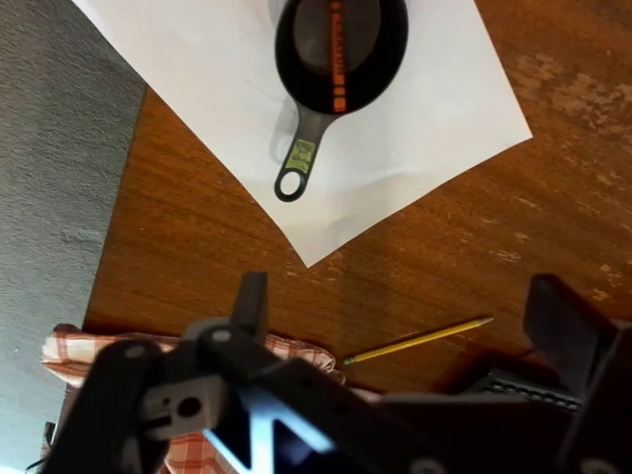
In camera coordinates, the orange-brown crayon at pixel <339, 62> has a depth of 31.7 cm.
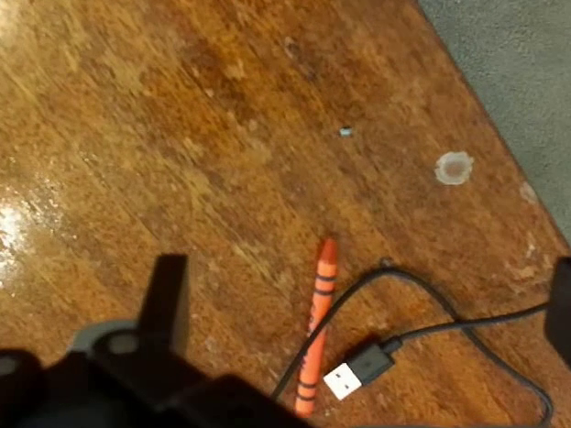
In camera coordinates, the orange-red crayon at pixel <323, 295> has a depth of 28.3 cm.
